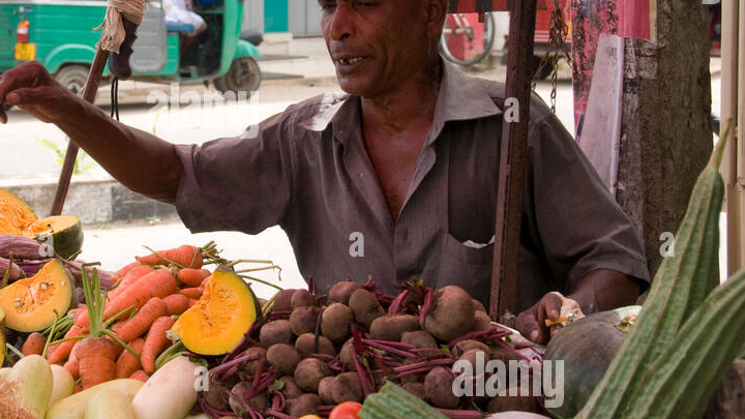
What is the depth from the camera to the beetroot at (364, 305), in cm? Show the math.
Edges: (351, 293), (376, 319)
Actual span parallel to the image plane ≈ 6.9 cm
Span in pixels = √((376 - 351)² + (319 - 293)²) = 36 px
Focal length ≈ 1230 px
Distance = focal length × actual span / span in pixels = 1230 × 6.9 / 36 = 235.8 cm
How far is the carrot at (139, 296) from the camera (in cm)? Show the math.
Edges: (103, 315), (175, 279)
Actual span parallel to the image plane ≈ 20.7 cm
Span in pixels = √((175 - 103)² + (315 - 279)²) = 80 px
Distance = focal length × actual span / span in pixels = 1230 × 20.7 / 80 = 318.3 cm
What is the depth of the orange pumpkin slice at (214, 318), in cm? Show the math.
Edges: (243, 279), (192, 352)
Actual span parallel to the image plane ≈ 19.9 cm
Span in pixels = √((243 - 192)² + (352 - 279)²) = 89 px
Distance = focal length × actual span / span in pixels = 1230 × 19.9 / 89 = 275.0 cm
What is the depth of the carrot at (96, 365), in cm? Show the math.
Edges: (90, 336), (90, 387)
Actual span parallel to the image plane ≈ 12.1 cm
Span in pixels = 387 - 336 = 51 px
Distance = focal length × actual span / span in pixels = 1230 × 12.1 / 51 = 291.8 cm
